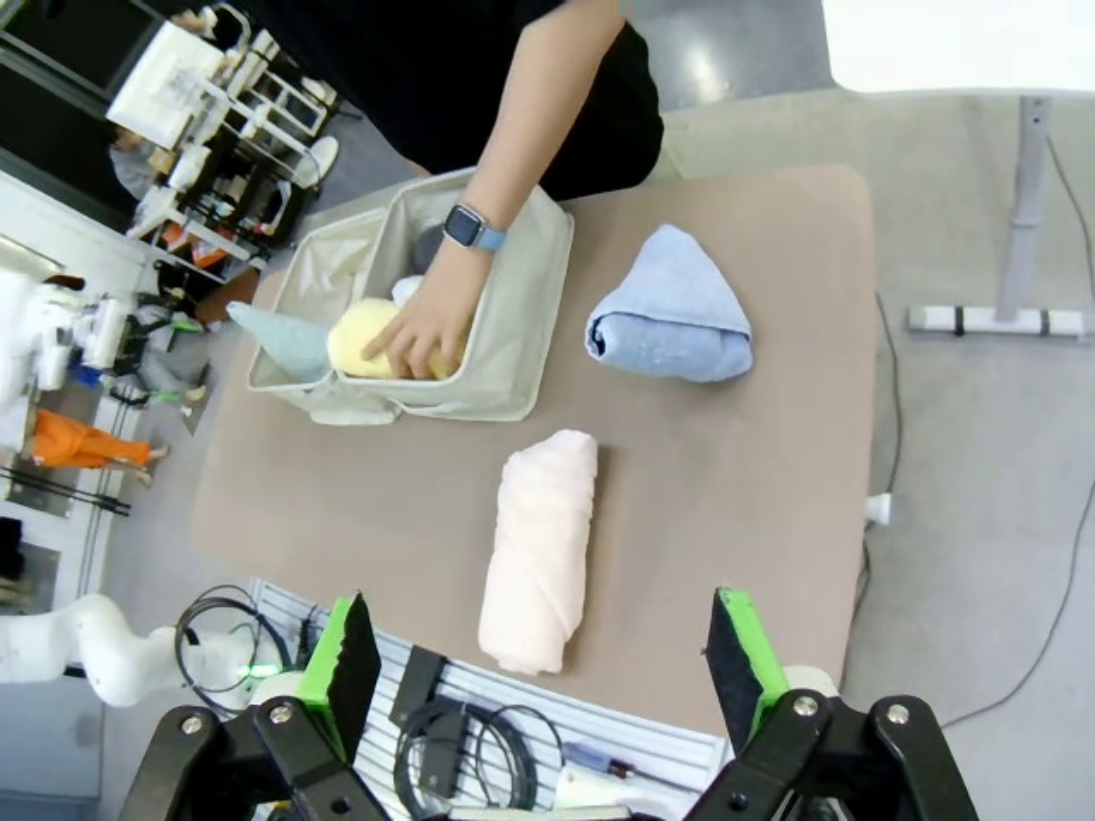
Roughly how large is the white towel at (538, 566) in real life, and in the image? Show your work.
True size: about 23.8 cm
Opposite edges: (523, 673), (557, 432)
Size in the image = sqrt((557 - 523)^2 + (673 - 432)^2) = 243 px
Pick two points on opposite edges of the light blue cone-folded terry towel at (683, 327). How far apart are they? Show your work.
True size: about 14.0 cm
Opposite edges: (623, 282), (742, 372)
Size in the image = sqrt((742 - 623)^2 + (372 - 282)^2) = 149 px
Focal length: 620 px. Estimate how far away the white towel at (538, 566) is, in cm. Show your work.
Depth = focal length * true size / size in the image = 620 * 23.8 / 243 = 60.7 cm
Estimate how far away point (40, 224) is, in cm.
321.7
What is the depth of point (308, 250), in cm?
93.5
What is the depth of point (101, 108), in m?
3.167
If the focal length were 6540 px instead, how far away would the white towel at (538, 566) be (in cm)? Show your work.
Depth = focal length * true size / size in the image = 6540 * 23.8 / 243 = 640.5 cm
